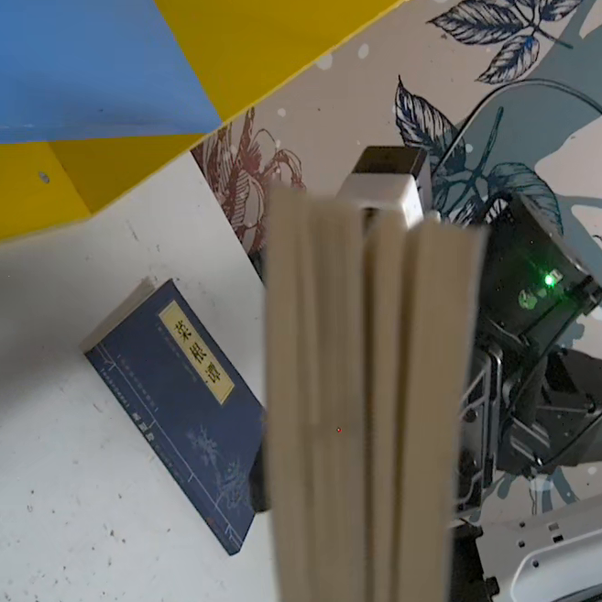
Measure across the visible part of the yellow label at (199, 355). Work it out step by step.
True span ≈ 9.2 cm
Endpoints: (165, 307), (228, 395)
Apparent span = √((228 − 165)² + (395 − 307)²) = 108 px
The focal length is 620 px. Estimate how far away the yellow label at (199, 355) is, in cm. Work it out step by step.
Distance = focal length × true span / apparent span = 620 × 9.2 / 108 = 52.8 cm
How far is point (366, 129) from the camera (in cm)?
78.5
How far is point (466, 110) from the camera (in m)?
0.754
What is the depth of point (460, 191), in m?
0.776
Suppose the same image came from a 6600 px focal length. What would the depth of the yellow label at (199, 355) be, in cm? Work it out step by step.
Distance = focal length × true span / apparent span = 6600 × 9.2 / 108 = 562.2 cm
